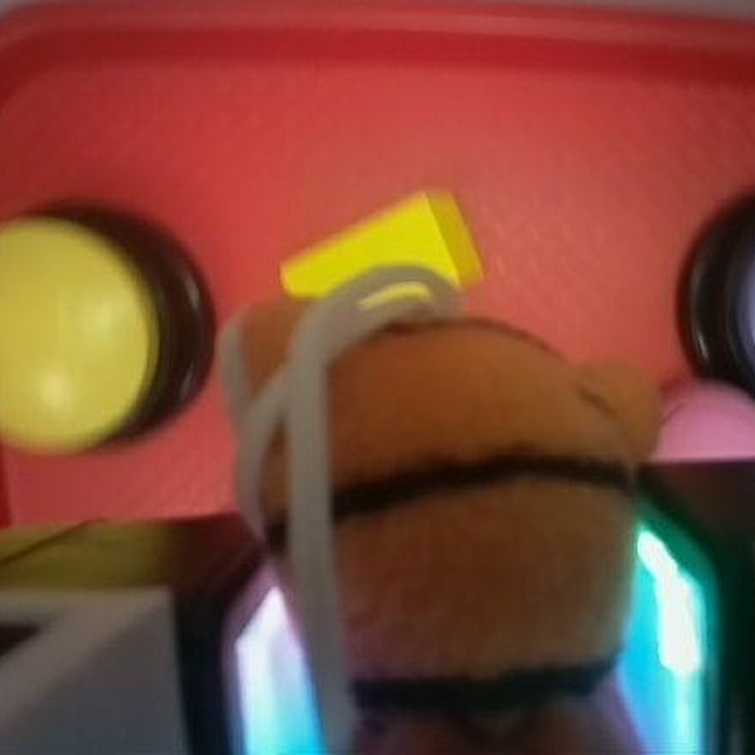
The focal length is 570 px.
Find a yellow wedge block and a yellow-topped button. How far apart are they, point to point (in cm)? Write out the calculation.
Yellow wedge block: pixel (386, 246), depth ≈ 17.4 cm
Yellow-topped button: pixel (50, 332), depth ≈ 16.2 cm
Offset across the image ≈ 10.2 cm
Depth offset = 17.4 − 16.2 = 1.2 cm
Straight-line distance = √(offset across the image² + depth offset²) = √(10.2² + 1.2²) = 10.3 cm
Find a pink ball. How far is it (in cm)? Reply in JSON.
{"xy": [716, 424], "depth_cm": 17.5}
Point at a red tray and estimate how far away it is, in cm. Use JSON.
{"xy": [629, 118], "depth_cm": 19.2}
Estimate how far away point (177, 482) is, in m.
0.20
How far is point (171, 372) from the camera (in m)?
0.18
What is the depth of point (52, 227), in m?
0.16
